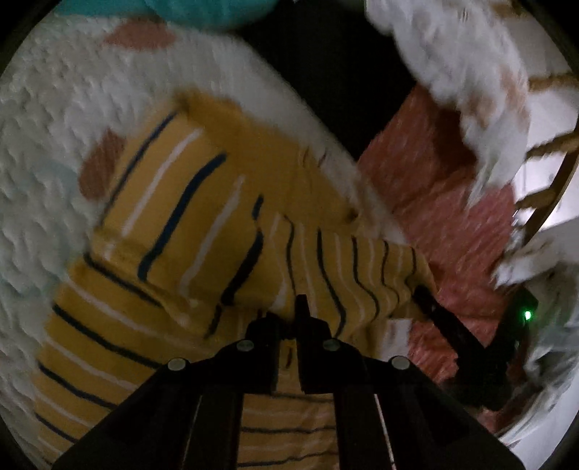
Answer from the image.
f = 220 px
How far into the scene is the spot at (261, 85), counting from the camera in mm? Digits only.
249

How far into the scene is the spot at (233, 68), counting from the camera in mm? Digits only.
213

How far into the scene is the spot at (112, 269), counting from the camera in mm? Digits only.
82

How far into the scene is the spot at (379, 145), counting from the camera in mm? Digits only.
417

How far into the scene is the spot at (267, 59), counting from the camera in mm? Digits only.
279

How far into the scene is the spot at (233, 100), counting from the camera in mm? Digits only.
206

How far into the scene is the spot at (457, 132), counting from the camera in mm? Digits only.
309

